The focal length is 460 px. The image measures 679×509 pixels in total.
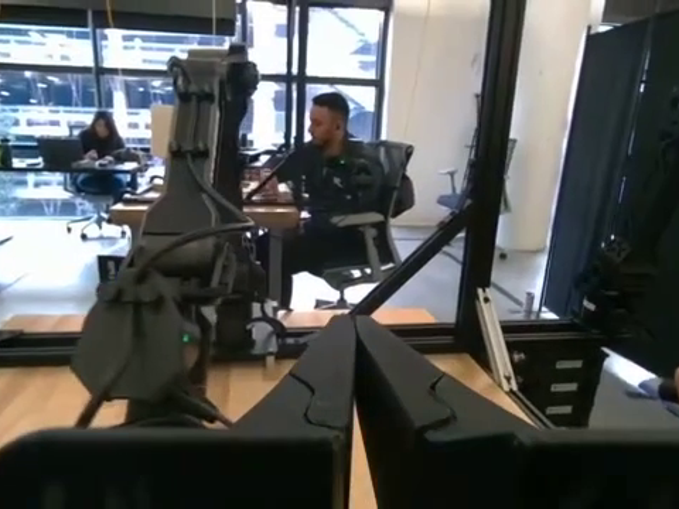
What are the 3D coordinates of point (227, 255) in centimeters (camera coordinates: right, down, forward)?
(-9.2, 0.1, 36.8)

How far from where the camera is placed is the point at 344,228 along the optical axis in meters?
2.230

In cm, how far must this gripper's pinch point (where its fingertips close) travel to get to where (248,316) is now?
57.5

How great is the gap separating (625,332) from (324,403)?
85.2 cm

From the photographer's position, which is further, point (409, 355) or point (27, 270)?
point (27, 270)

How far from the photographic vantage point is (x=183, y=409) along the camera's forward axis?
1.063 ft

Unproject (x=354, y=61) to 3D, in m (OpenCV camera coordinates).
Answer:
(0.121, -1.664, 3.970)

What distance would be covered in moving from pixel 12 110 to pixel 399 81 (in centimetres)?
331.6

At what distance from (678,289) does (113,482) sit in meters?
2.709

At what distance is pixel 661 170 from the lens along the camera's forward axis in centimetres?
66.2

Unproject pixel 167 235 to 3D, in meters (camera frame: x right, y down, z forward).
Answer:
(-0.136, -0.015, 0.353)

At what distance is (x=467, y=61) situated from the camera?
3.895 meters

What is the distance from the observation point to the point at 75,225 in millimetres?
3658

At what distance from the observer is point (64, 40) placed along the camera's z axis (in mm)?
3716

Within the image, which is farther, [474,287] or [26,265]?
[26,265]

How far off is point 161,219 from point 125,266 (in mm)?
47

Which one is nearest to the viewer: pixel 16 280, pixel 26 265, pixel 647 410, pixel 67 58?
pixel 647 410

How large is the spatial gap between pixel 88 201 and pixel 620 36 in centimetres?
365.8

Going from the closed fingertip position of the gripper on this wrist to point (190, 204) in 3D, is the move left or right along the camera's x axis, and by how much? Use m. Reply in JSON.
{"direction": "left", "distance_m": 0.127}

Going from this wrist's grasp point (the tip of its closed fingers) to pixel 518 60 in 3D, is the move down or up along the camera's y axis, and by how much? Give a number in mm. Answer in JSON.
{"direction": "up", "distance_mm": 281}

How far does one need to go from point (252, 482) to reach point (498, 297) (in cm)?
348.3

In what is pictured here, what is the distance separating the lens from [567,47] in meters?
3.506

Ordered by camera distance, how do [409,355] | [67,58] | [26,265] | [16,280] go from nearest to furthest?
1. [409,355]
2. [16,280]
3. [26,265]
4. [67,58]

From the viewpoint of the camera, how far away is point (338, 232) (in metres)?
2.230

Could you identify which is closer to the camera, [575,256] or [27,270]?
[575,256]

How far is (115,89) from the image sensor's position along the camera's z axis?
151.47 inches

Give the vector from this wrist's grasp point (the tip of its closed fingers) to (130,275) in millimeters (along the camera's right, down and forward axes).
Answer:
(-154, -5, 212)
